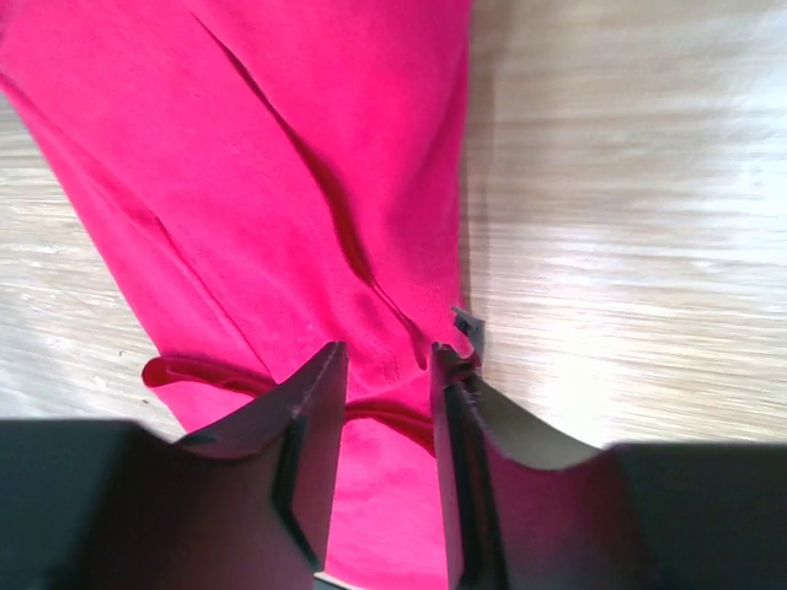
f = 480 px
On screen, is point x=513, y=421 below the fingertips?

yes

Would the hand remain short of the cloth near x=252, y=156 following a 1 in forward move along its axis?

yes

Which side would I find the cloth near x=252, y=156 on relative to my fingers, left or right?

left

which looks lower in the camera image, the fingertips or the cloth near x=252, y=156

the fingertips

